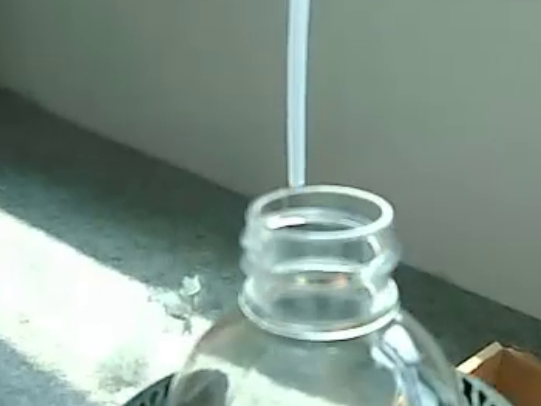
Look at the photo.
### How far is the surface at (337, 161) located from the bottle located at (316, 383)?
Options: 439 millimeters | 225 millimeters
439 millimeters

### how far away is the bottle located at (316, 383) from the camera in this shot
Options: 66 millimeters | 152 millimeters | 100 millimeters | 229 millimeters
100 millimeters

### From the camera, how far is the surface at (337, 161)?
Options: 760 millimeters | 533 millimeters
533 millimeters

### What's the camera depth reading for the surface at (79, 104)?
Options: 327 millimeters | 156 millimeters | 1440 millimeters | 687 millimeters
687 millimeters

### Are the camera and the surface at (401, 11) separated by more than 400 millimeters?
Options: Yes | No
Yes

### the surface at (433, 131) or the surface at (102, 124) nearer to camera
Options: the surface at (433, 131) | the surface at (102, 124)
the surface at (433, 131)

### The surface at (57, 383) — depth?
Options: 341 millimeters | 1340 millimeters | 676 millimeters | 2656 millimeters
341 millimeters

